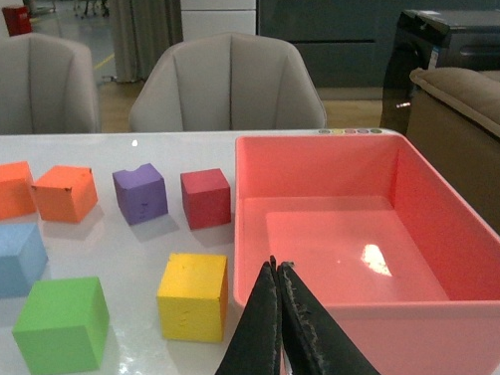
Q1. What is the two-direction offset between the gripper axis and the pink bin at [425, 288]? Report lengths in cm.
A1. right 21.5 cm / down 26.0 cm

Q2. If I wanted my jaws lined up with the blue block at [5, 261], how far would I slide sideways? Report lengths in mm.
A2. left 251 mm

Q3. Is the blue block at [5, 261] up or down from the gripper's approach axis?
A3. down

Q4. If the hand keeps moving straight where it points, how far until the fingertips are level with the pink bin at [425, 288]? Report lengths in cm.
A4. around 25.2 cm

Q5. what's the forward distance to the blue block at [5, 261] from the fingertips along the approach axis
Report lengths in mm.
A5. around 249 mm

